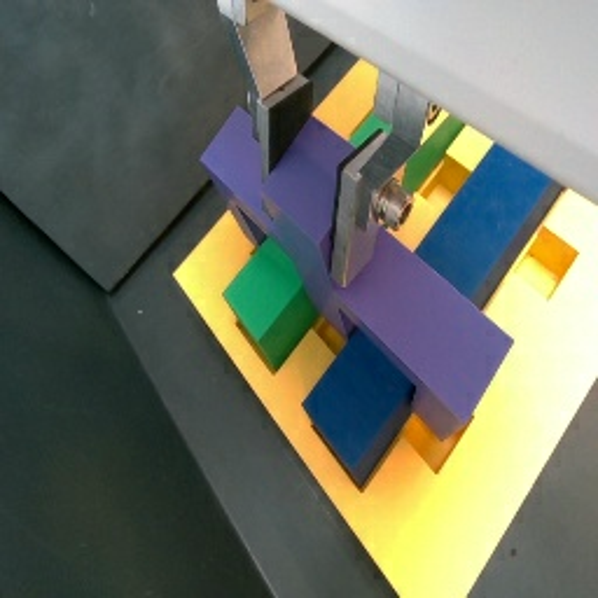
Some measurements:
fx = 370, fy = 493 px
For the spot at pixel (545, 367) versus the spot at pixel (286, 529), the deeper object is the spot at pixel (286, 529).
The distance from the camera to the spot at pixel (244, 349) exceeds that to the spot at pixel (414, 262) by 7.5 cm.
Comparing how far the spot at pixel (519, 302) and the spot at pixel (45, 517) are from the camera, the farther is the spot at pixel (519, 302).
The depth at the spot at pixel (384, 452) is 20.7 cm.
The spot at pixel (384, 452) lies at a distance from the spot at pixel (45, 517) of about 17.0 cm.
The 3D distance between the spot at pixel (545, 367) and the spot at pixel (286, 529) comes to 17.6 cm.
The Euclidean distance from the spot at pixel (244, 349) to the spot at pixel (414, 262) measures 11.9 cm.
